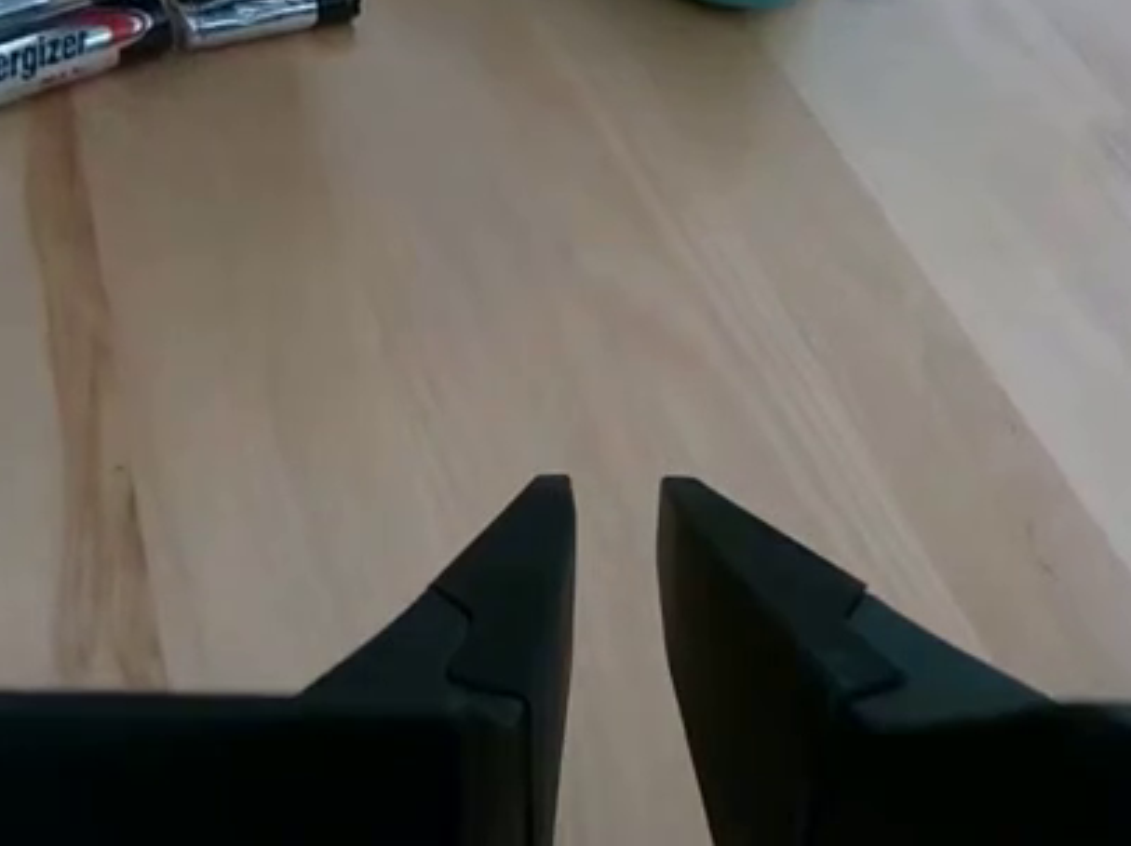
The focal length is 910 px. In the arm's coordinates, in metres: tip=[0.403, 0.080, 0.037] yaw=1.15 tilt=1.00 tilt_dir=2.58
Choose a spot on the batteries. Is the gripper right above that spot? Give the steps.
Batteries: at (26, 32)
Where the gripper would land: (533, 634)
Error right in the image ≈ -0.106 m
Error up in the image ≈ 0.104 m
Image right, in the arm's axes = (cos(yaw), sin(yaw)) = (cos(1.15), sin(1.15)) = (0.408, 0.913)
Image up, in the arm's axes = (-sin(yaw), cos(yaw)) = (-0.913, 0.408)
Move = error right × image right + error up × image up = -0.106 × (0.408, 0.913) + 0.104 × (-0.913, 0.408) = (-0.138, -0.054) m
New position = tip + move = (0.403, 0.080) + (-0.138, -0.054) = (0.265, 0.026) m
Length of the move = √((-0.138)² + (-0.054)²) = 0.148 m
Lined up (within 0.02 m)? 0.148 ≥ 0.02, so no
